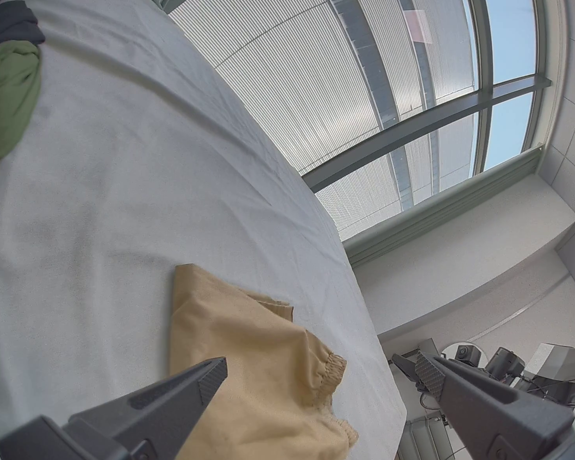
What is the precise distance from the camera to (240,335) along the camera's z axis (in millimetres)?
176

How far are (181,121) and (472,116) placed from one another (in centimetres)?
201.3

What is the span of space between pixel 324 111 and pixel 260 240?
1.085 metres

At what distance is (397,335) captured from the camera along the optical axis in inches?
75.70

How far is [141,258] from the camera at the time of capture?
0.176 meters

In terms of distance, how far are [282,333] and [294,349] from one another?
3.7 cm

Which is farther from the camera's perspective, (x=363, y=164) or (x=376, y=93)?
(x=363, y=164)

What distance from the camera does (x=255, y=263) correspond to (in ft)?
1.123

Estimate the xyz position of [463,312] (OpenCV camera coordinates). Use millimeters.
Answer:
(2089, 943, 1730)

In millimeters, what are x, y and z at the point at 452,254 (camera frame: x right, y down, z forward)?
(1615, 197, 1599)

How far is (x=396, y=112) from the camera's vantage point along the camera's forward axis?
1187 mm

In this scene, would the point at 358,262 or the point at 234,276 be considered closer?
the point at 234,276

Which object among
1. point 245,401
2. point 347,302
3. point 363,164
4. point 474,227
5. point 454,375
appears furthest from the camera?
point 474,227

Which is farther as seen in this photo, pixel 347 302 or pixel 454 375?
pixel 347 302

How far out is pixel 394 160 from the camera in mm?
1375

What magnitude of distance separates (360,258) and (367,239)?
0.901ft

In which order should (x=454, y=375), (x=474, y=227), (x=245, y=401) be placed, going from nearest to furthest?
1. (x=454, y=375)
2. (x=245, y=401)
3. (x=474, y=227)

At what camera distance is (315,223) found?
3.127 ft

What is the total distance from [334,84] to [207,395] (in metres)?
1.348

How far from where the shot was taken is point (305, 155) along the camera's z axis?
4.489 ft

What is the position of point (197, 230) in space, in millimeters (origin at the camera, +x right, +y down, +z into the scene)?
(-120, -1, 263)

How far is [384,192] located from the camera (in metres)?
1.584

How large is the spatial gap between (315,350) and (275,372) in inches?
3.30
